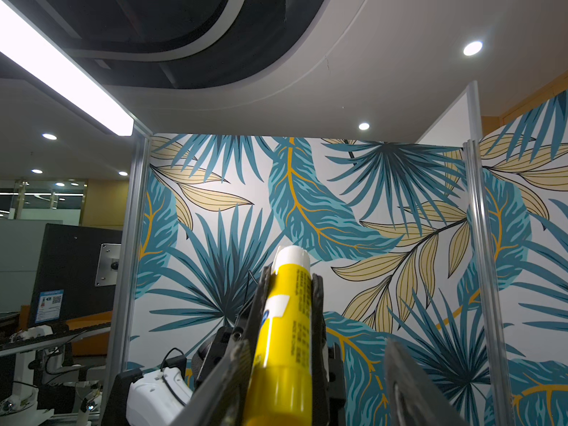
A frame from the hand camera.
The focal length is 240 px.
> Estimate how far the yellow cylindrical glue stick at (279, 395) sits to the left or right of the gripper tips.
1.3 cm to the left or so.
